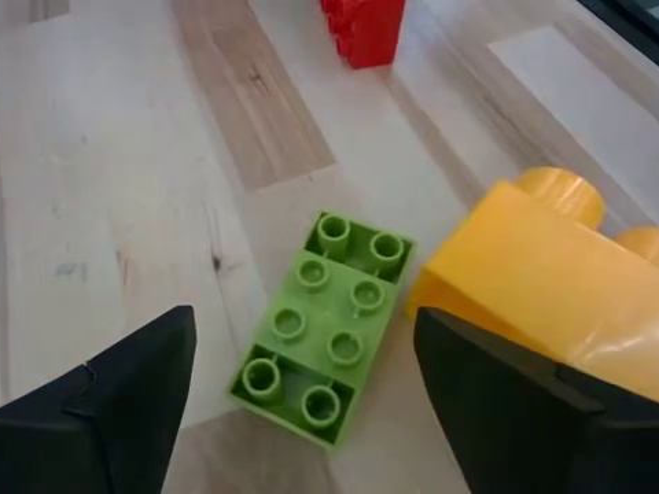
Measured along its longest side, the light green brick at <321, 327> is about 6.0 cm.
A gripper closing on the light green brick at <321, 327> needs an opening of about 3.0 cm.
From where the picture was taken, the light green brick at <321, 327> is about 11.9 cm away.
